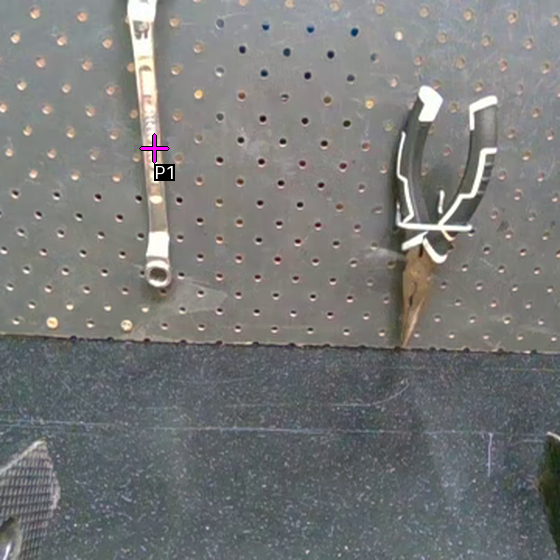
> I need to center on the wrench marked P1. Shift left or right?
Left
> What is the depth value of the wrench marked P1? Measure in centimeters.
Around 30.0 centimeters
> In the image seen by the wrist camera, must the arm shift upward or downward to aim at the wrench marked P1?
Up
